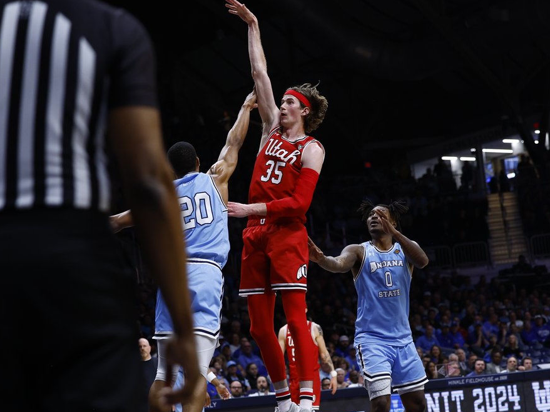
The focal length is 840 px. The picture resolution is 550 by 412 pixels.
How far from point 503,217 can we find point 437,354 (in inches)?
479

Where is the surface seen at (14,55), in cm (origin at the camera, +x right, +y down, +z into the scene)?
(-62, -36, 199)

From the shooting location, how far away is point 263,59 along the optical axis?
645 centimetres

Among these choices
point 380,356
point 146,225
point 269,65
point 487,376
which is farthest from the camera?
point 269,65

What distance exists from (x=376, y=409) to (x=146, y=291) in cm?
1314

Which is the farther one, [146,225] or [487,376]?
[487,376]

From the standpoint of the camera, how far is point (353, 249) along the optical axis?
24.2 feet

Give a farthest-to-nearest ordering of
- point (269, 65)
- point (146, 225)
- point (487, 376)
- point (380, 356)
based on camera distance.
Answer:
point (269, 65) > point (487, 376) > point (380, 356) > point (146, 225)

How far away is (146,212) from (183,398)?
1.52 ft

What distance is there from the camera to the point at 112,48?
6.76 feet

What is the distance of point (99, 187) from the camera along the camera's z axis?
2.02 meters

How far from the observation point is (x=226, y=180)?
247 inches

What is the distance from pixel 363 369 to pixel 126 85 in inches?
211

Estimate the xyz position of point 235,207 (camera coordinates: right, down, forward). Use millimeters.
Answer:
(-274, 13, 5837)

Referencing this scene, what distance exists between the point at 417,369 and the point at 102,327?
5.45m

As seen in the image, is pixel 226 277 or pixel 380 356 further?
pixel 226 277

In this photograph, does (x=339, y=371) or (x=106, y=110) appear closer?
(x=106, y=110)

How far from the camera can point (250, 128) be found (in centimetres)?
3110

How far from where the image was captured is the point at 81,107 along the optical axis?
6.59 ft

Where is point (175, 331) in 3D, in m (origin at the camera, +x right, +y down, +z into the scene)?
(-0.24, 0.30, 2.05)

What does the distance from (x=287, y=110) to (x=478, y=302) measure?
17.5m

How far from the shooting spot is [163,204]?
2.03 m

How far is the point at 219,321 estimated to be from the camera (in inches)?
222
